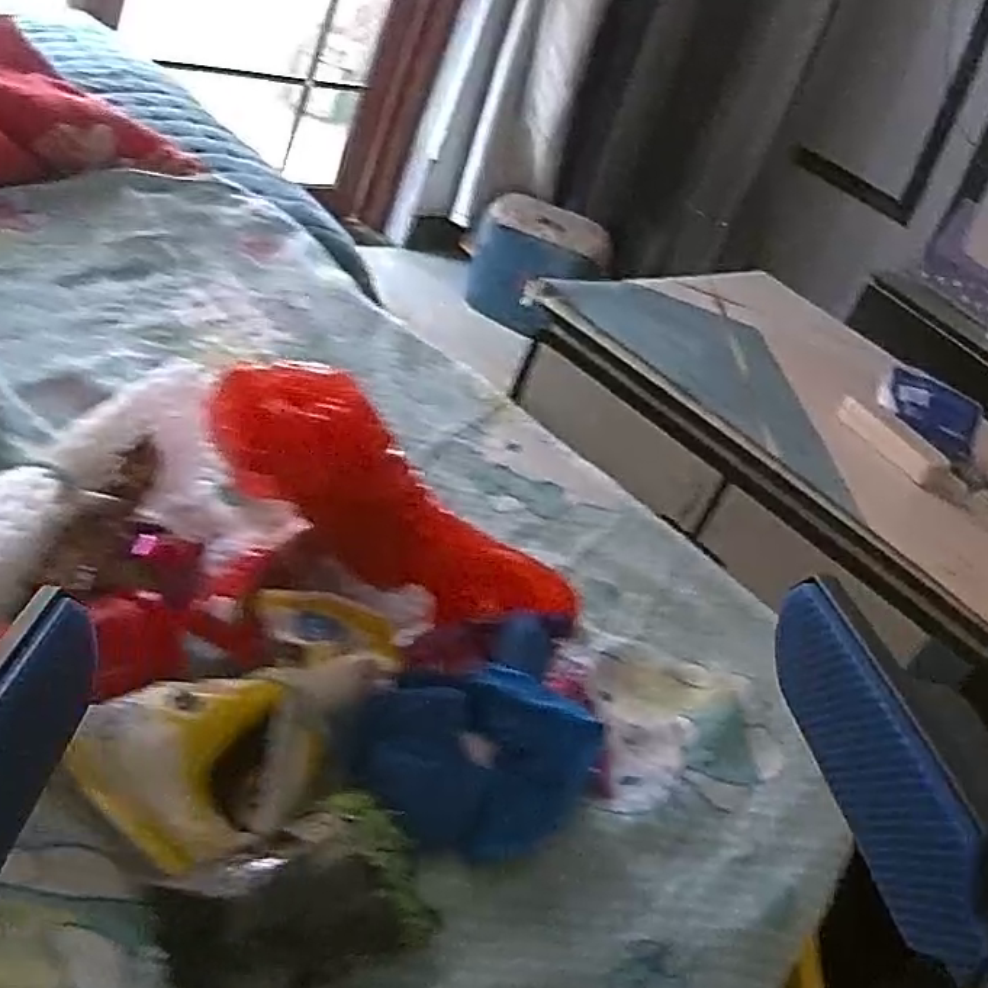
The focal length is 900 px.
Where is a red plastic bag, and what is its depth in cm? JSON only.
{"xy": [347, 479], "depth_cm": 28.2}
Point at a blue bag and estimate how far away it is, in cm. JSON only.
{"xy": [478, 755], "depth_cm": 24.5}
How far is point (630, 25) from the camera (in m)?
2.140
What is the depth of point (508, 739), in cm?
24.7
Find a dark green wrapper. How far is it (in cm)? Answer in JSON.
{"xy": [289, 914], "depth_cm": 17.9}
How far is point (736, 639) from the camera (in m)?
0.374
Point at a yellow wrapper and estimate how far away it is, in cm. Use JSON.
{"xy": [173, 769], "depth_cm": 20.9}
